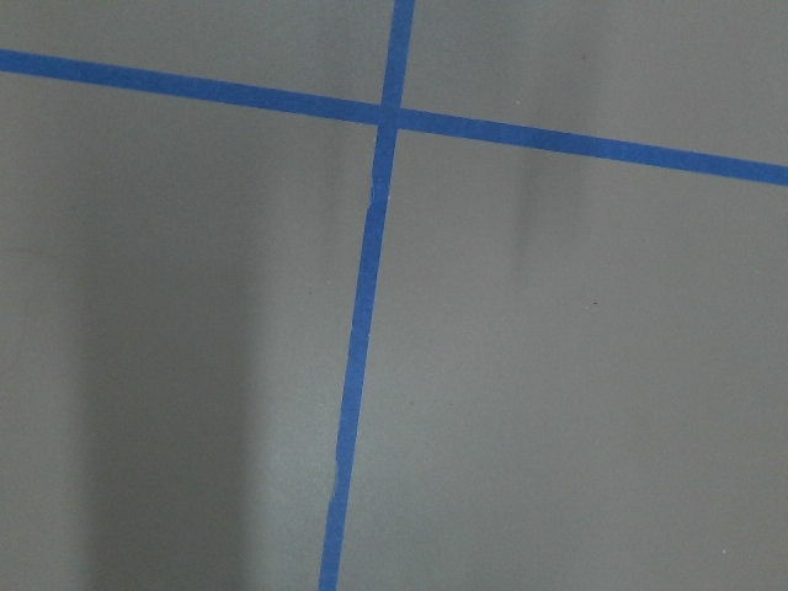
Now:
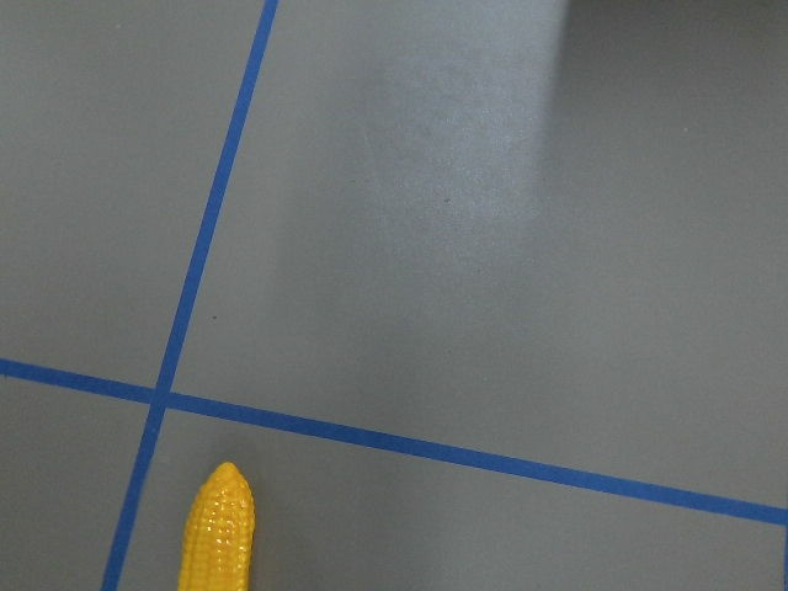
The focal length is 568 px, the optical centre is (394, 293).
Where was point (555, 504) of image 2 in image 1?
[90, 110]
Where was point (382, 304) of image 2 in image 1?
out of view
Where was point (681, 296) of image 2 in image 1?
out of view
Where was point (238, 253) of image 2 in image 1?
out of view
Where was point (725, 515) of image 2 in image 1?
[307, 116]
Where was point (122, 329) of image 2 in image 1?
out of view
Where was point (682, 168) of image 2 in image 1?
out of view
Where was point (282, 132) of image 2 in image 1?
out of view
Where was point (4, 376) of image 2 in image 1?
out of view
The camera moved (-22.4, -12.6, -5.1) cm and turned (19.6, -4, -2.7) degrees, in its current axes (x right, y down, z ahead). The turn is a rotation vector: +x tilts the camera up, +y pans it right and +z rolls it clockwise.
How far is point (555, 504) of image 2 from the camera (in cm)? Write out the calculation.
Same point in image 1: (90, 110)
Lens distortion: small
Corrected for the turn = (90, 110) rotated by (-19.6, 4, 2.7) degrees = (157, 301)
Disparity in x = 157 - 555 = -398 px
Pixels from centre = 157 - 394 = -237 px
Depth = (focal length × move right - pixels from centre × move ahead) / disparity = (568 × (-22.4) - (-237) × (-5.1)) / (-398) = (-12723.2 - 1208.7) / (-398) = -13931.9 / (-398) = 35.0 cm
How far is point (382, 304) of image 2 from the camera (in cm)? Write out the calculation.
Same point in image 1: out of view, so can't triangulate
Depth by eye ≈ 37.5 cm
